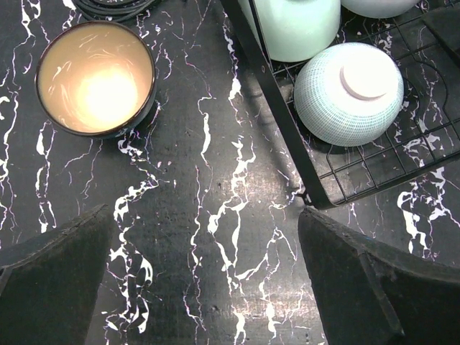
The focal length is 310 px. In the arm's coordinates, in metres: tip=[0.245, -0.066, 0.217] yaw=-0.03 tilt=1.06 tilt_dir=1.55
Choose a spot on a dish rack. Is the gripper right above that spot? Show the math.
Dish rack: at (458, 116)
Spot straight below the gripper: (210, 224)
Offset right in the picture ≈ 0.290 m
Offset up in the picture ≈ 0.125 m
Picture right, in the arm's axes = (cos(yaw), sin(yaw)) = (cos(-0.03), sin(-0.03)) = (1.000, -0.030)
Picture up, in the arm's axes = (-sin(yaw), cos(yaw)) = (0.030, 1.000)
Move = offset right * picture right + offset up * picture up = 0.290 * (1.000, -0.030) + 0.125 * (0.030, 1.000) = (0.294, 0.116) m
Goal = tip + move = (0.245, -0.066) + (0.294, 0.116) = (0.539, 0.050) m
Length of the move = sqrt(0.294^2 + 0.116^2) = 0.316 m
Lined up (within 0.02 m)? 0.316 >= 0.02, so no
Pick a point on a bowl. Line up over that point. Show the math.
Bowl: at (95, 73)
Spot straight below the gripper: (210, 224)
Offset right in the picture ≈ -0.114 m
Offset up in the picture ≈ 0.147 m
Picture right, in the arm's axes = (cos(yaw), sin(yaw)) = (cos(-0.03), sin(-0.03)) = (1.000, -0.030)
Picture up, in the arm's axes = (-sin(yaw), cos(yaw)) = (0.030, 1.000)
Move = offset right * picture right + offset up * picture up = -0.114 * (1.000, -0.030) + 0.147 * (0.030, 1.000) = (-0.110, 0.150) m
Goal = tip + move = (0.245, -0.066) + (-0.110, 0.150) = (0.135, 0.084) m
Length of the move = sqrt((-0.110)^2 + 0.150^2) = 0.186 m
Lined up to begin with (within 0.02 m)? 0.186 >= 0.02, so no
